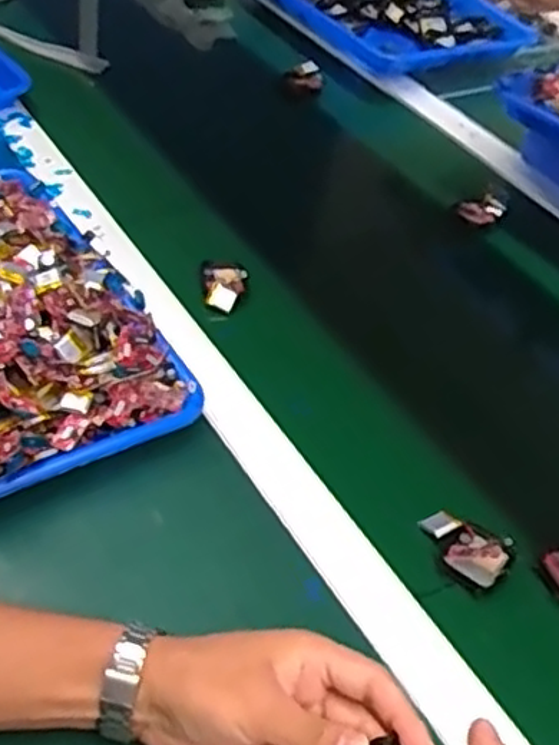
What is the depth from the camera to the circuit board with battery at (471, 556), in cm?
54.1
